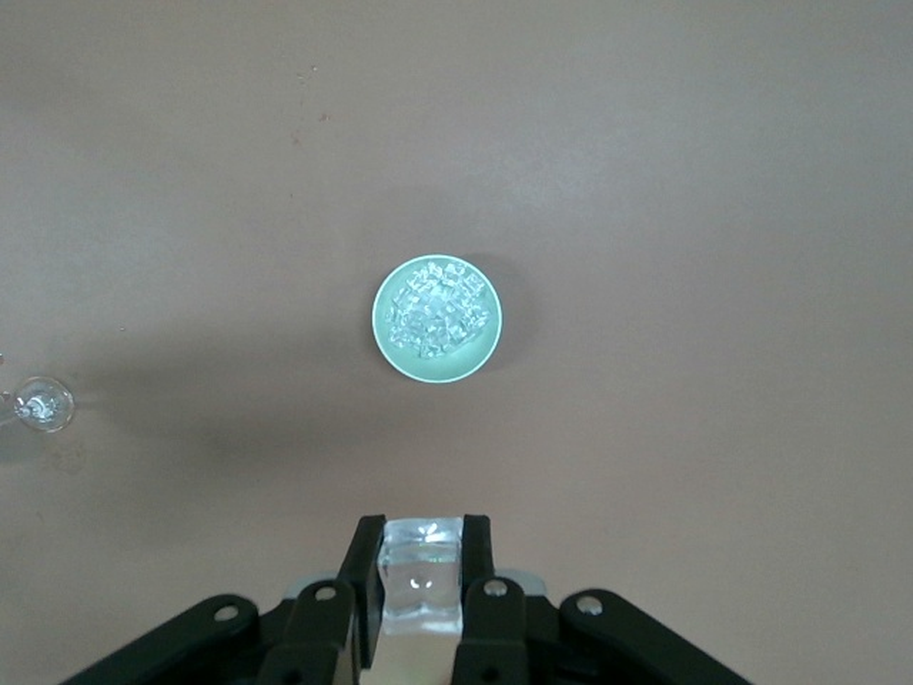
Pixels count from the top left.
Set the gripper width for the bowl: how wide is it?
A: 14 cm
B: 9 cm
A
What distance is the bowl from the camera at?
A: 60 cm
B: 34 cm
A
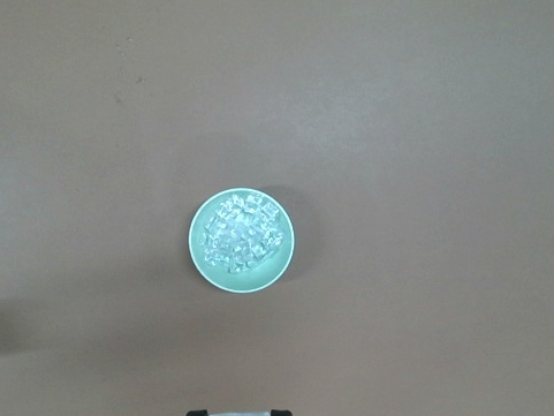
What distance is the bowl from the camera at?
A: 27 cm
B: 59 cm
C: 126 cm
B
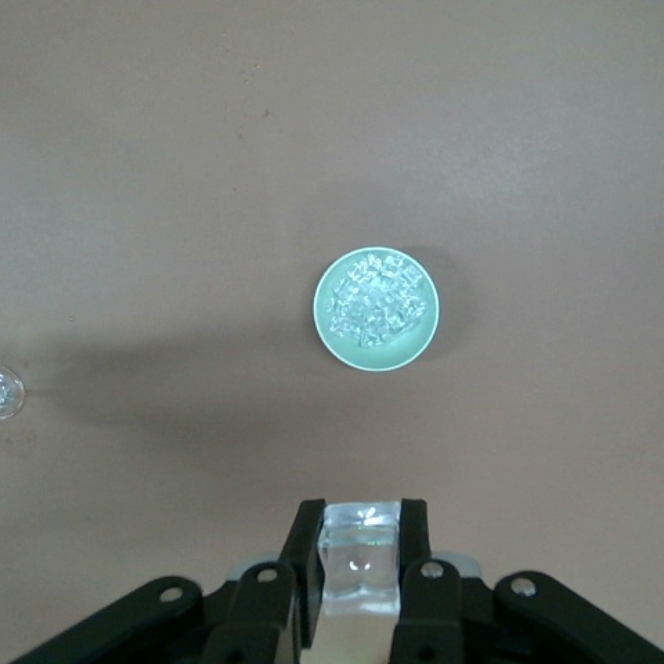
What distance is the pale green bowl from the camera at?
A: 28 cm
B: 41 cm
C: 59 cm
D: 87 cm
C
